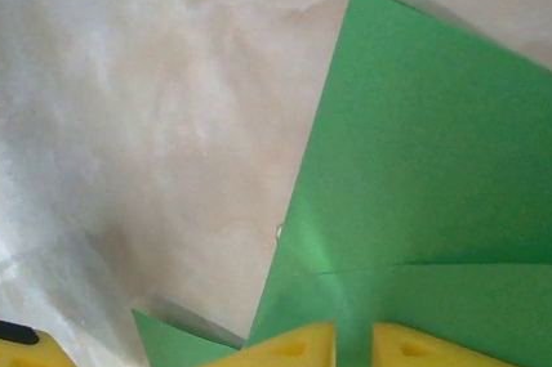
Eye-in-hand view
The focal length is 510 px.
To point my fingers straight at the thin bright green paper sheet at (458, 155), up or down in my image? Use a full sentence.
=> To be aimed dead at the thin bright green paper sheet at (458, 155), I should move in my camera view up.
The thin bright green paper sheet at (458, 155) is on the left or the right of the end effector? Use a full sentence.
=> Aligning the TCP with the thin bright green paper sheet at (458, 155) requires a shift to the right.
